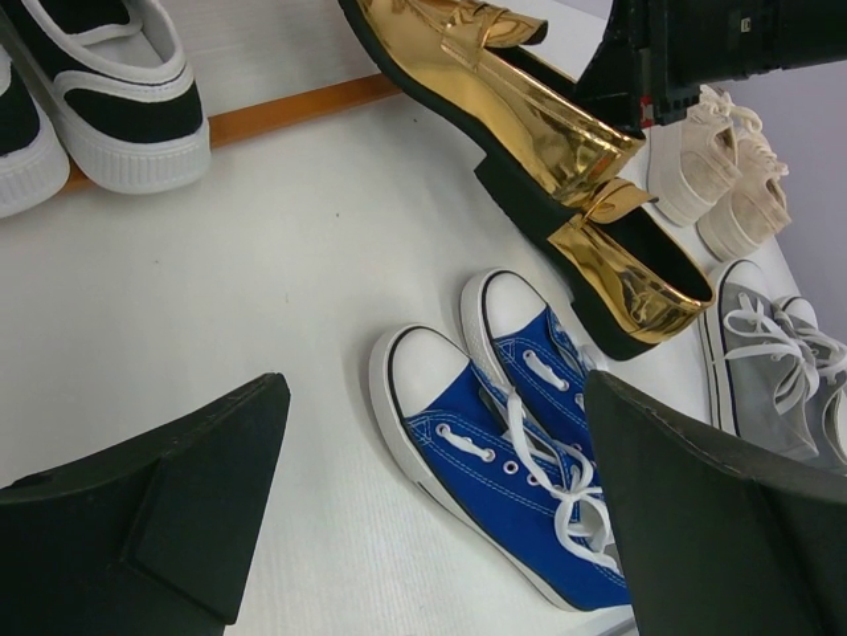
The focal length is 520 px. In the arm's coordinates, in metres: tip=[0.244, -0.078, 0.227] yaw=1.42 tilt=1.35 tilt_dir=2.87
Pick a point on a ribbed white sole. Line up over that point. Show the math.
Ribbed white sole: pixel (33, 172)
Spot straight below the gripper: (277, 482)
Error right in the picture ≈ -0.150 m
Error up in the picture ≈ 0.119 m
Picture right, in the arm's axes = (cos(yaw), sin(yaw)) = (cos(1.42), sin(1.42)) = (0.150, 0.989)
Picture up, in the arm's axes = (-sin(yaw), cos(yaw)) = (-0.989, 0.150)
Move = error right · picture right + error up · picture up = -0.150 · (0.150, 0.989) + 0.119 · (-0.989, 0.150) = (-0.140, -0.130) m
New position = tip + move = (0.244, -0.078) + (-0.140, -0.130) = (0.104, -0.208) m
Distance to move = √((-0.140)² + (-0.130)²) = 0.191 m
Already lined up (within 0.02 m)? 0.191 ≥ 0.02, so no
